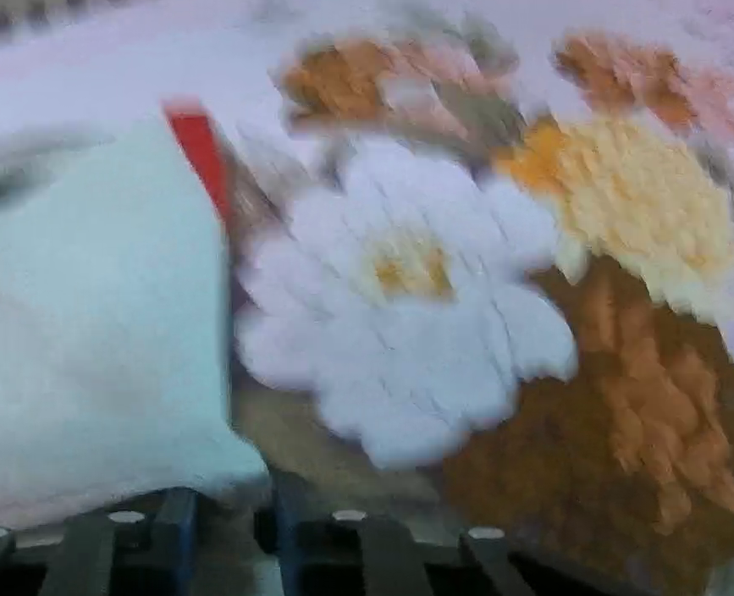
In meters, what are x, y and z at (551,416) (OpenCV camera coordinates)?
(0.057, 0.034, 0.183)

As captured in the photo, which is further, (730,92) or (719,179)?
(730,92)

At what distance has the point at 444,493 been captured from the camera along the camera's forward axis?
165 millimetres

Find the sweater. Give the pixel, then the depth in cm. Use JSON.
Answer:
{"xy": [50, 327], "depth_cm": 18.5}

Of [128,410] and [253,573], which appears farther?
[128,410]

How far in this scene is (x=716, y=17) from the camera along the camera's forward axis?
1.361 ft

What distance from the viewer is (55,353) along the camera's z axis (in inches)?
7.00

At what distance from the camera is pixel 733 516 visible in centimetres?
15.8

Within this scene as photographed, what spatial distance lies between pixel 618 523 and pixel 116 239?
192 millimetres

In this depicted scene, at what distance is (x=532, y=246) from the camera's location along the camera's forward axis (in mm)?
235

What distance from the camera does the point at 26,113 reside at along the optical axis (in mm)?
321

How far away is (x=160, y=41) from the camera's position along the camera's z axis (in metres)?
0.378

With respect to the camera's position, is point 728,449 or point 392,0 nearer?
point 728,449

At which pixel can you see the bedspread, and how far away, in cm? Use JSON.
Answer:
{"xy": [549, 293], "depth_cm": 21.8}

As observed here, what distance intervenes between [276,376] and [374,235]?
0.240ft

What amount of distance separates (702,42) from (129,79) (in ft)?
1.266

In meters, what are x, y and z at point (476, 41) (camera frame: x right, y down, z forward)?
(0.072, -0.156, 0.363)

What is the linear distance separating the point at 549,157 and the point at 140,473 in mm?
219

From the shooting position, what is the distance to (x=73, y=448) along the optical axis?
15.5cm
